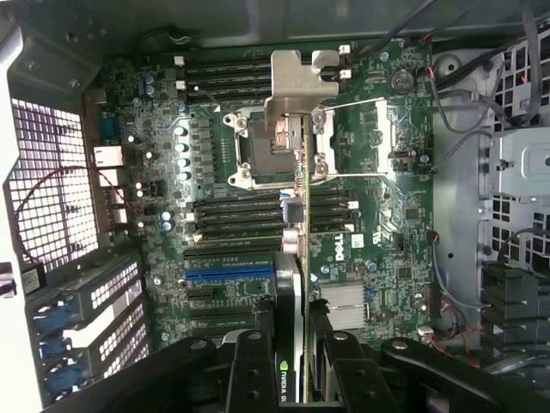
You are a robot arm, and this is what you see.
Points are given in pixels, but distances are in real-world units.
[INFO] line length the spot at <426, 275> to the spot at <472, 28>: 23 cm.
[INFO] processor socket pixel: <258, 151>
